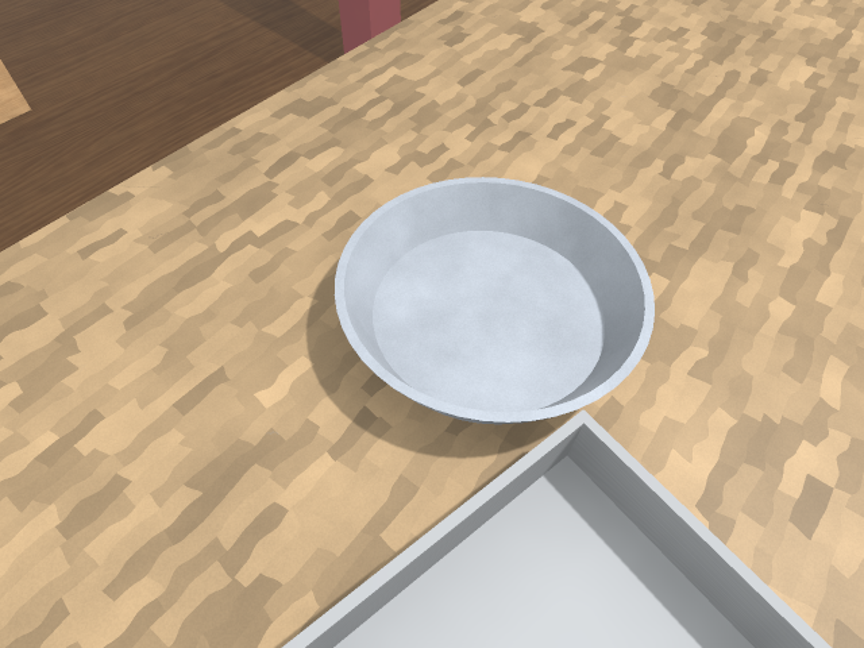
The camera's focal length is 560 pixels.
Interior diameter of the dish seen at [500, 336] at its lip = 135 millimetres
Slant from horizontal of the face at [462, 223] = 64 deg
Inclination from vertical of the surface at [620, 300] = 25 deg
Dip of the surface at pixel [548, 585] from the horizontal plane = 0 deg
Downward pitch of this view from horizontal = 53 deg
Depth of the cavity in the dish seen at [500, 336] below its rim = 24 millimetres
